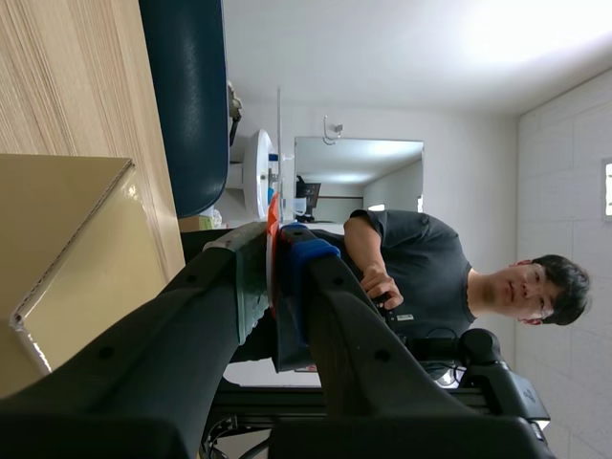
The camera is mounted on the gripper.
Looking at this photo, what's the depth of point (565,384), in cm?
Its depth is about 229.1 cm.

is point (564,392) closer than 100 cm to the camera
No

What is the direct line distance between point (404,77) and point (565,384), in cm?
213.3 cm or so.

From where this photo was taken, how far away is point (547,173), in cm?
I'd estimate 243.7 cm.

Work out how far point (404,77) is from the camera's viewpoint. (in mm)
The depth is 2229 mm.

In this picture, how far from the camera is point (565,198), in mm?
Roughly 2282 mm.

